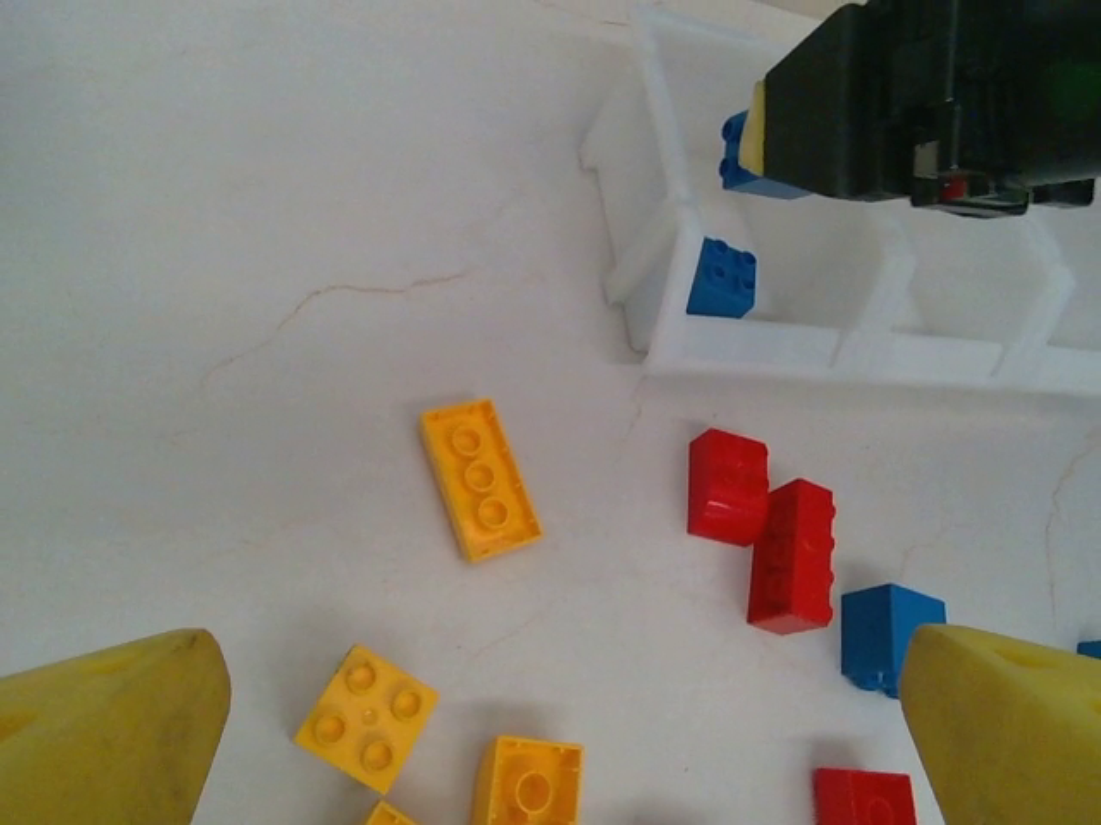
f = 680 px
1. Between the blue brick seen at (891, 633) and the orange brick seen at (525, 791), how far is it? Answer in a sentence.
The straight-line distance between the orange brick seen at (525, 791) and the blue brick seen at (891, 633) is 17.2cm.
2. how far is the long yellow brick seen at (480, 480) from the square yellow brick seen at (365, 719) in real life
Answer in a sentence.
Between the square yellow brick seen at (365, 719) and the long yellow brick seen at (480, 480), the distance is 10.4cm.
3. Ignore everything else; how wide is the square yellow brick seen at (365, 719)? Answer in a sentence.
A grasp on the square yellow brick seen at (365, 719) requires a jaw opening of about 3.1cm.
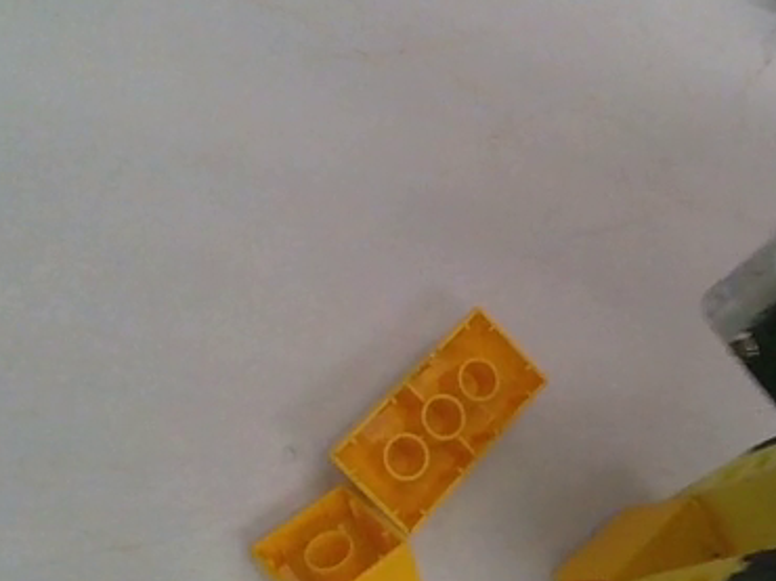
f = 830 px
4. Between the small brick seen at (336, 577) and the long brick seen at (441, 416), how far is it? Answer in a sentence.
The straight-line distance between the long brick seen at (441, 416) and the small brick seen at (336, 577) is 5.4cm.
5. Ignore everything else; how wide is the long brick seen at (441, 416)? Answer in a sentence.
A grasp on the long brick seen at (441, 416) requires a jaw opening of about 3.0cm.
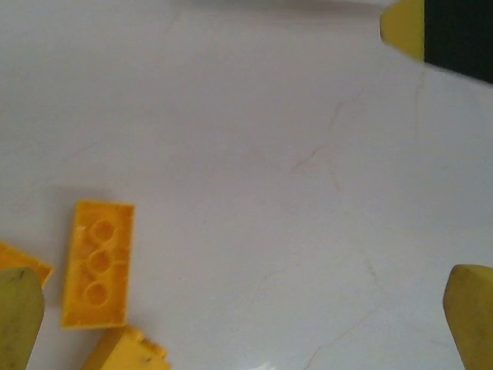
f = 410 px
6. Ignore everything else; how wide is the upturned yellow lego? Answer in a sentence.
A grasp on the upturned yellow lego requires a jaw opening of about 3.2cm.
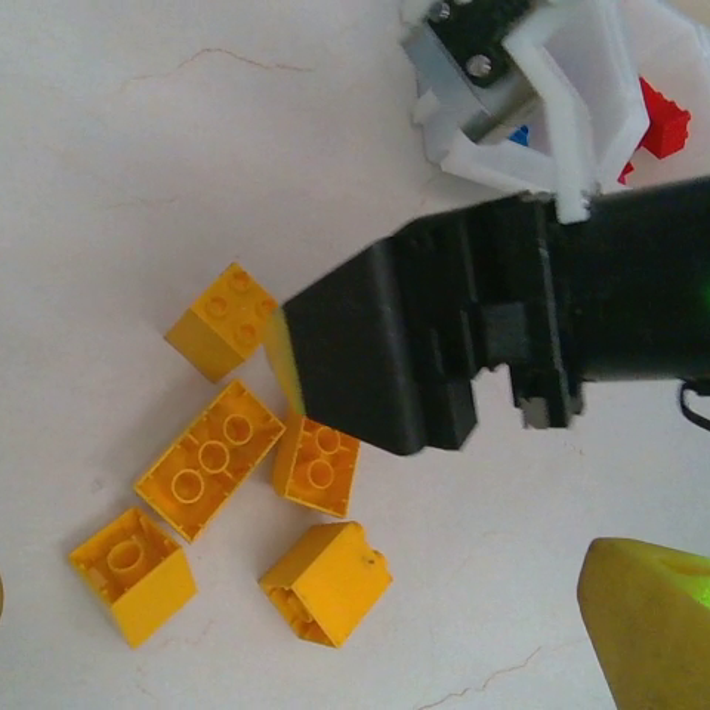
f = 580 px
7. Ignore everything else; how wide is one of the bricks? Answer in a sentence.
A grasp on one of the bricks requires a jaw opening of about 3.1cm.
